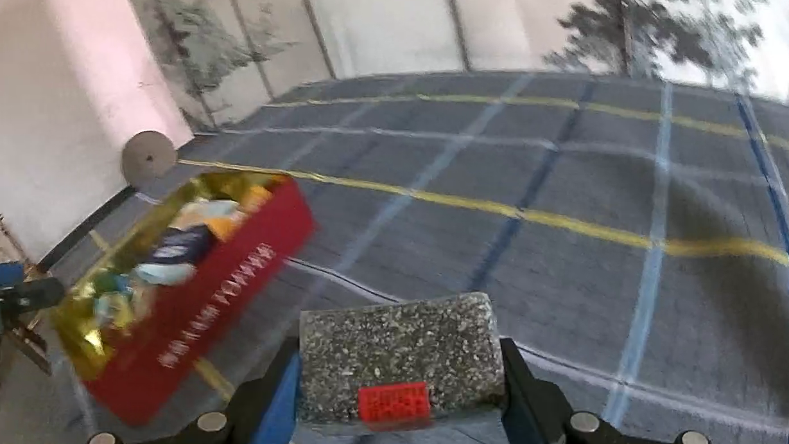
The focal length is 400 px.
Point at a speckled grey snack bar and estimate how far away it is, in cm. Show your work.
Position in the image: (445, 344)
Edge pixels: (301, 374), (500, 351)
Apparent span = sqrt((500 - 301)^2 + (374 - 351)^2) = 200 px
Actual span ≈ 5.4 cm
Distance = focal length * actual span / apparent span = 400 * 5.4 / 200 = 10.8 cm
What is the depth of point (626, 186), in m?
0.265
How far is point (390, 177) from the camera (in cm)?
37.3
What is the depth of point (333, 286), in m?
0.269
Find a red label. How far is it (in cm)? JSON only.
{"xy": [391, 402], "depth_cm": 9.3}
